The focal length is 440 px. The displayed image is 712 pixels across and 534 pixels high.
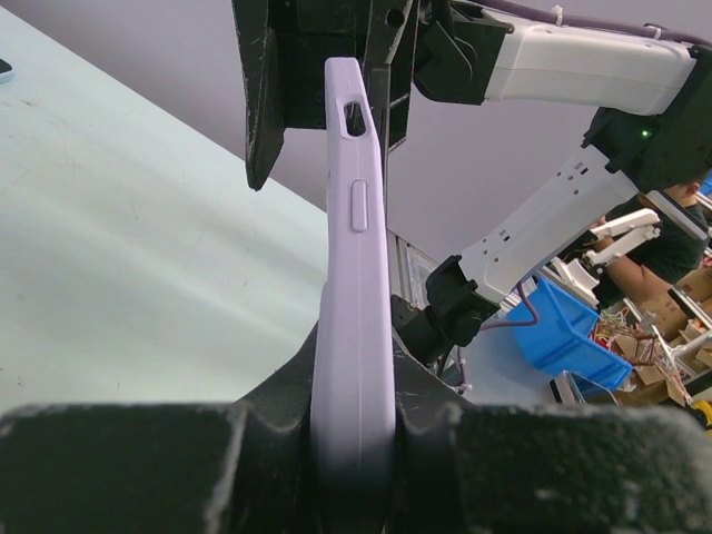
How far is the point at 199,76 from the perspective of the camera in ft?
2.260

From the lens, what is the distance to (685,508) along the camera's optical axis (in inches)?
1.19

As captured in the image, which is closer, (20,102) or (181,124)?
(20,102)

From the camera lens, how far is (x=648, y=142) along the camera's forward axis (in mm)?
387

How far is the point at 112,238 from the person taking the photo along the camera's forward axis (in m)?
0.426

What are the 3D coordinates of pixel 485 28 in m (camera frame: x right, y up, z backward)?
(0.086, 0.166, -0.295)

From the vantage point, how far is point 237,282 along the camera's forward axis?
1.636 feet

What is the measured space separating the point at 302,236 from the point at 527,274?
32.7 centimetres

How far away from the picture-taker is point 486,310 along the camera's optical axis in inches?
20.59

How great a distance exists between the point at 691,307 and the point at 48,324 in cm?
458.8

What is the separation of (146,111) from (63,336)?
0.407 m

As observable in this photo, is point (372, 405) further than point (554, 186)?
No

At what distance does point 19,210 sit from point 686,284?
15.548ft

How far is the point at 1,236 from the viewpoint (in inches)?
14.01

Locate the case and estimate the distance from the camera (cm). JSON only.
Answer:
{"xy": [356, 257], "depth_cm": 8.1}

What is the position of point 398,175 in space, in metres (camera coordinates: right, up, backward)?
(0.071, 0.173, -0.791)

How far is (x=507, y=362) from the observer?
802 mm

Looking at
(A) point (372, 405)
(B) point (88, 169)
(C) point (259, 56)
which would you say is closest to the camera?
(A) point (372, 405)
